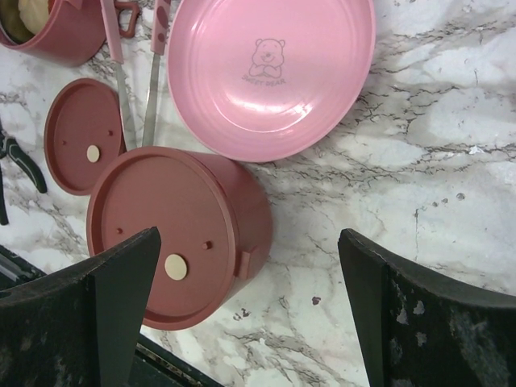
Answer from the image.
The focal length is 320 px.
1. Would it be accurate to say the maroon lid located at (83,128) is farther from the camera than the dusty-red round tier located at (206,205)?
Yes
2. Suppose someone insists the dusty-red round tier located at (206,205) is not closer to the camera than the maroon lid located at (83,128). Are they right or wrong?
Wrong
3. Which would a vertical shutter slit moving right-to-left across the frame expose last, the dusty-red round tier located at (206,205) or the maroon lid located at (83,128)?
The maroon lid
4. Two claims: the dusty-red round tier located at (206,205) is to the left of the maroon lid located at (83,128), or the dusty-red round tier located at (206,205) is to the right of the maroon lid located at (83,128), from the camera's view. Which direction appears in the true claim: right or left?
Right
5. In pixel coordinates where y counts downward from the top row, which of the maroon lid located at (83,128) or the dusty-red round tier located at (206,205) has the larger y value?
The dusty-red round tier
